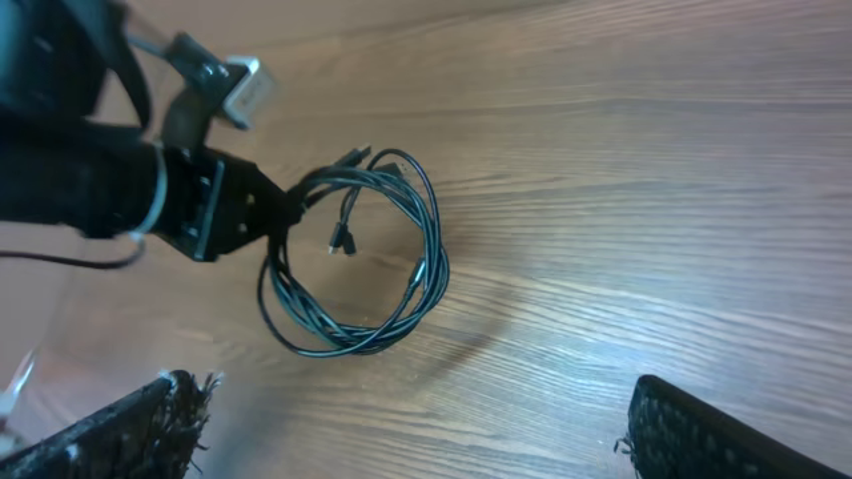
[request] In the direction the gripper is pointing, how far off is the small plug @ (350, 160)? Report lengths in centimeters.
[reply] 29.7cm from the fingertips.
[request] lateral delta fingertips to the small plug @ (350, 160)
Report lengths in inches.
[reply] 2.5in left, more or less.
